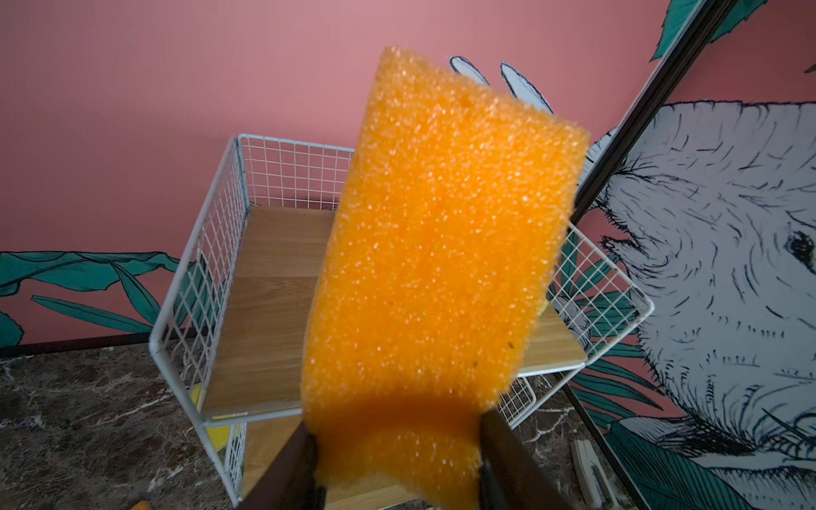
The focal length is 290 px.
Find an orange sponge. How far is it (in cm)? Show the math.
Pixel: (449, 232)
Edge pixels: (326, 256), (536, 314)
Size in pixels = sqrt((536 - 326)^2 + (314 - 256)^2) = 218 px
Real size ≈ 5.7 cm
Distance from the camera = focal length * real size / size in pixels = 290 * 5.7 / 218 = 7.6 cm
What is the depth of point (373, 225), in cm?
7.2
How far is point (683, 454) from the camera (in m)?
0.549
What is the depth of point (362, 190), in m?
0.072
